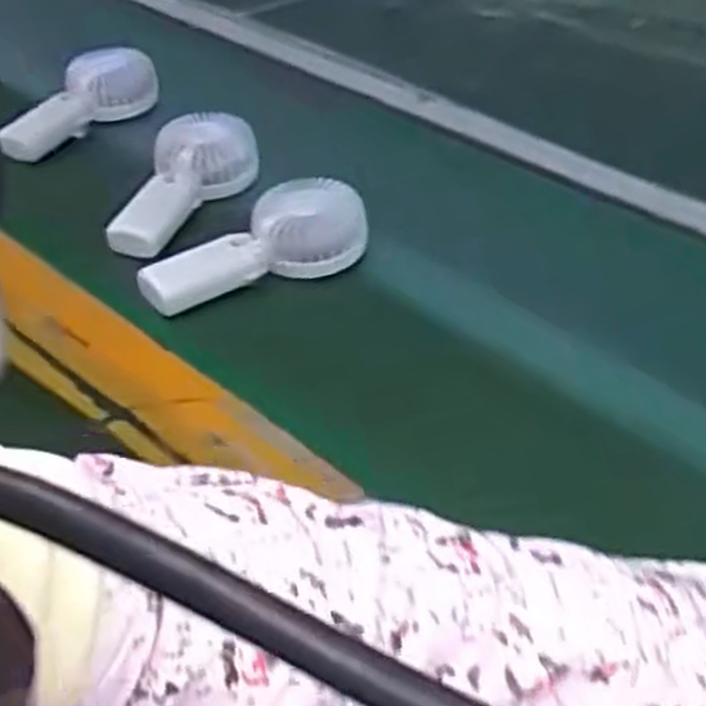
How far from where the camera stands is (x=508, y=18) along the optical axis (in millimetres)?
1217

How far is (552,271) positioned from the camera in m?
0.842

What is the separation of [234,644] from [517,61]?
43.20 inches

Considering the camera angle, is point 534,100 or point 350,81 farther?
point 534,100

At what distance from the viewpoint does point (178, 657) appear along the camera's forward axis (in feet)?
0.820

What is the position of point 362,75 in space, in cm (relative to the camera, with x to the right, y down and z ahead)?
(0.8, -29.1, 103.1)

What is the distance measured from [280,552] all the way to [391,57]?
1064 millimetres

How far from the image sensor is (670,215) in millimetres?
829

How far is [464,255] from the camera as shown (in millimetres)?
818

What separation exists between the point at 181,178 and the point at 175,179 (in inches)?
0.53

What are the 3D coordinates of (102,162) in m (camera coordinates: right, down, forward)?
(-0.245, -0.186, 0.939)

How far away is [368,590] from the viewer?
289 mm

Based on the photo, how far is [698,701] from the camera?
1.059 ft

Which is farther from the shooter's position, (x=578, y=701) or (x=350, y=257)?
(x=350, y=257)

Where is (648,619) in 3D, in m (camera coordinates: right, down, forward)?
(0.096, 0.087, 0.323)

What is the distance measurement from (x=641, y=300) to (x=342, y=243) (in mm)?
302

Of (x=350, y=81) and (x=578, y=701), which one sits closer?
(x=578, y=701)

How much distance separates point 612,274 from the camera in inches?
33.71

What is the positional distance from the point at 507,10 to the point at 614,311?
0.507m

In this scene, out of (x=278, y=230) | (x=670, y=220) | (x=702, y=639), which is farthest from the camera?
(x=670, y=220)

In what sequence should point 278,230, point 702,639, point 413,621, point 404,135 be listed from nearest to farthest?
point 413,621
point 702,639
point 278,230
point 404,135

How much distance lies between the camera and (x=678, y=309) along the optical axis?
2.884ft

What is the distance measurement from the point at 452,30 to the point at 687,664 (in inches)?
41.14
